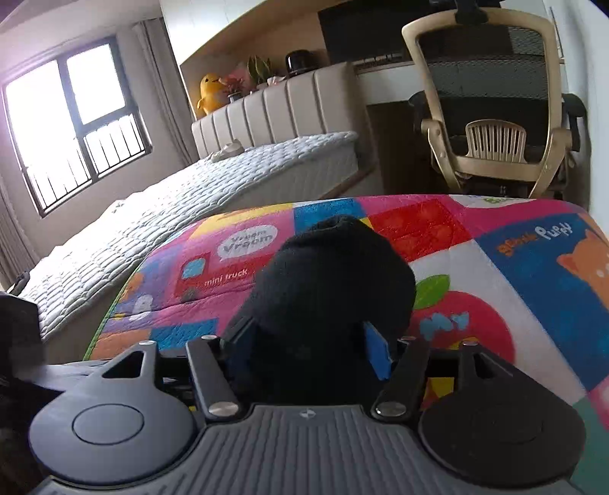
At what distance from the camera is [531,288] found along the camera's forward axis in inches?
7.33

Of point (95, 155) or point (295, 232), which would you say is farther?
point (95, 155)

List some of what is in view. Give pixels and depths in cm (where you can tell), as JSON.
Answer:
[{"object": "beige office chair", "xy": [491, 126], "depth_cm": 63.7}, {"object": "white quilted cover", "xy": [149, 219]}, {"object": "window", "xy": [72, 126]}]

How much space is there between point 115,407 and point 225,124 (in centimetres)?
189.3

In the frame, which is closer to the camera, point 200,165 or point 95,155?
point 200,165

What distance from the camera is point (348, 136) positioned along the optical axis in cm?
109.8

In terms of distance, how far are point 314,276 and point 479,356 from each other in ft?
0.286

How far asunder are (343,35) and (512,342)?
5.600 feet

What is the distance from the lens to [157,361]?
74 mm

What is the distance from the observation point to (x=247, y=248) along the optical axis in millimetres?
360

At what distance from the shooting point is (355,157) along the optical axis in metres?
1.186

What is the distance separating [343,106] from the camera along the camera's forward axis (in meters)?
1.118

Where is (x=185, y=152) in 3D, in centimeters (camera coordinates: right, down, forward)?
(-119.5, -104.1, 248.6)

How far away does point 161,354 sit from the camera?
8.3 centimetres

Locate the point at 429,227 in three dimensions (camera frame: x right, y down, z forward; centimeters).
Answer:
(13.4, -3.4, 29.2)

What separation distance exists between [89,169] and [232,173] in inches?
82.85

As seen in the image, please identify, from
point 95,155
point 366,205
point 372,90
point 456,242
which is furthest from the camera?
point 95,155

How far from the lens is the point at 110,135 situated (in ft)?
6.768
